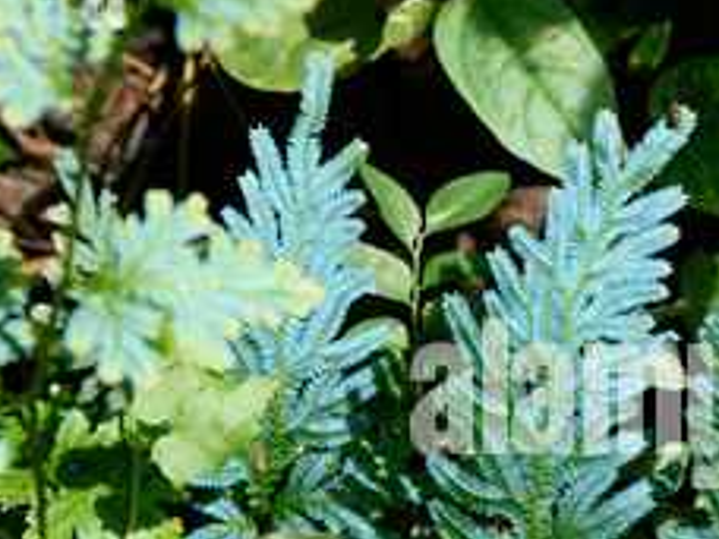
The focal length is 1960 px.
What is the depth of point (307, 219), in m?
0.502
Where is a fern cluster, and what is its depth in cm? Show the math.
Location: (307, 351)
Opposite edges: (301, 527), (313, 61)
Apparent size = √((313 − 301)² + (527 − 61)²) = 466 px
Actual size ≈ 12.2 cm
Depth = focal length × actual size ÷ apparent size = 1960 × 12.2 ÷ 466 = 51.3 cm
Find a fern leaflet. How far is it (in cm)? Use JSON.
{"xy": [556, 379], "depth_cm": 48.4}
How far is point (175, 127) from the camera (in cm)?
66.7
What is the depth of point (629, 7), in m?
0.595
